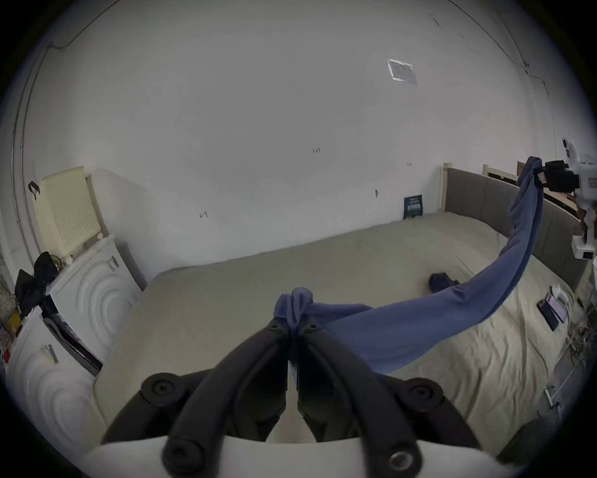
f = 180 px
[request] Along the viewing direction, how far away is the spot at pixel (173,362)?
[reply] Estimated at 377 millimeters.
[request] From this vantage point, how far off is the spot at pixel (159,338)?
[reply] Around 457 millimeters.
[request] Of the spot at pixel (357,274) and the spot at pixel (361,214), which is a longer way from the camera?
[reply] the spot at pixel (361,214)
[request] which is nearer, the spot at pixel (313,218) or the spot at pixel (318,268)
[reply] The spot at pixel (318,268).
